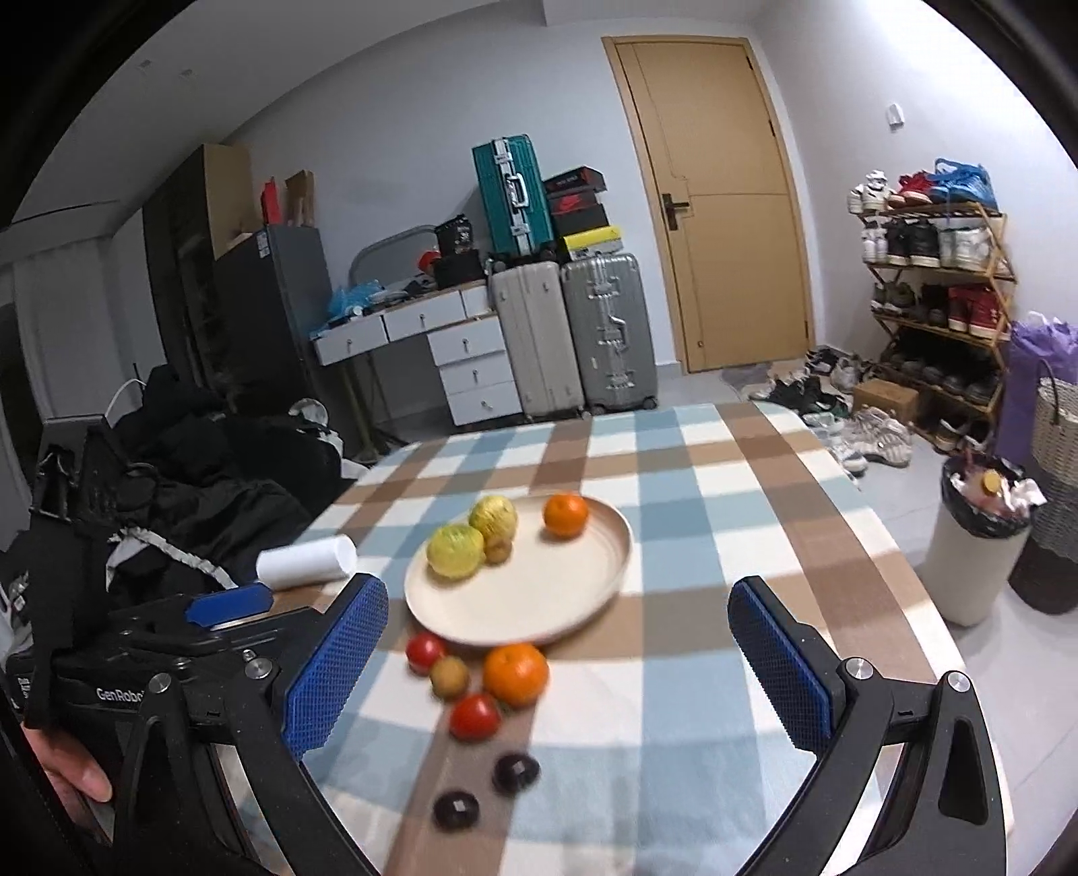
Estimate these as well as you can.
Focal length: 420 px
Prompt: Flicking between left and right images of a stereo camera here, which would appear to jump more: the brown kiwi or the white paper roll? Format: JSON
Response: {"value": "the brown kiwi"}

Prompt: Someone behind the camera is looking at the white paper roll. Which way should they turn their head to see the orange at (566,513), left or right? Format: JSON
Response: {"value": "right"}

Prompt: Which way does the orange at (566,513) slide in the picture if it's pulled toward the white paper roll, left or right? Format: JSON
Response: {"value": "left"}

